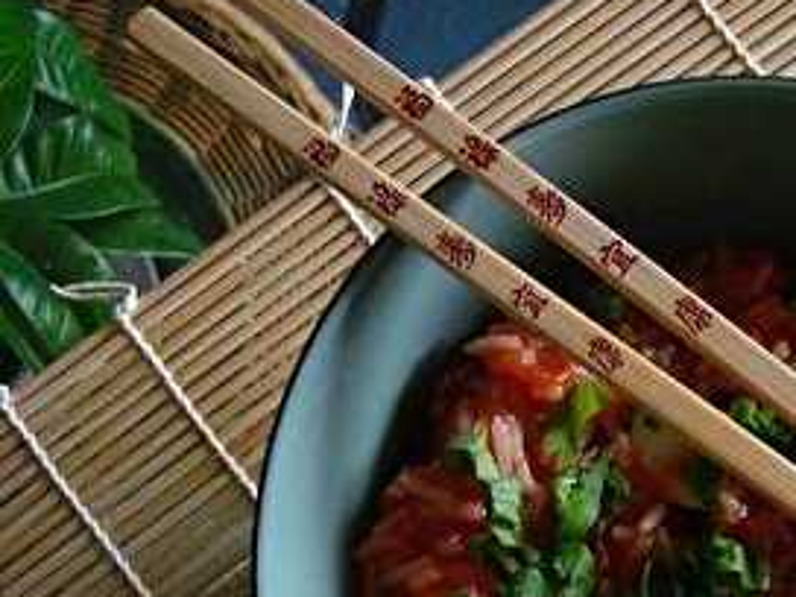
Distance from camera: which is greater, the green herb garnish located at (493, 490) or the green plant leaf located at (74, 74)?
the green plant leaf
What distance is the spot at pixel (575, 338) from the camera at? Report lengths in cm.
50.6 centimeters
The spot at pixel (118, 548) — depth? Report lengths in cm.
56.2 centimeters
What depth would a depth sensor at the camera report for the spot at pixel (139, 384)? Report lengths in cm.
56.5 centimeters
Less than 100 centimeters between the lens and the spot at pixel (352, 390)?
yes
How far would I have to move to get from the green herb garnish located at (493, 490) to the green plant leaf located at (74, 74) in a straight line? Report lengths in cm.
17.0 centimeters
